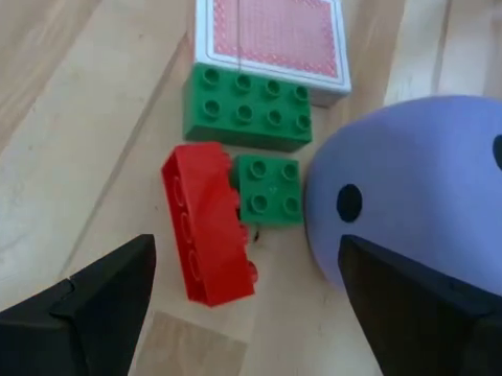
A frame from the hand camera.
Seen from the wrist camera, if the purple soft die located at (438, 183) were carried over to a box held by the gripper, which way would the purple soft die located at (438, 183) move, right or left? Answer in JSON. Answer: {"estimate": "left"}
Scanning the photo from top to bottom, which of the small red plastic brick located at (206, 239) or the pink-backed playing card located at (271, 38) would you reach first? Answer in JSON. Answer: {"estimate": "the pink-backed playing card"}
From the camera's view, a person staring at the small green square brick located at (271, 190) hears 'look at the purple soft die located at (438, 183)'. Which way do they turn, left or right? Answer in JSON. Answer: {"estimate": "right"}
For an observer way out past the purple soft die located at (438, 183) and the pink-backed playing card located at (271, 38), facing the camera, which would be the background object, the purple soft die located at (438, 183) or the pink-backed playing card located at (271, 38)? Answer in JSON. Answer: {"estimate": "the purple soft die"}
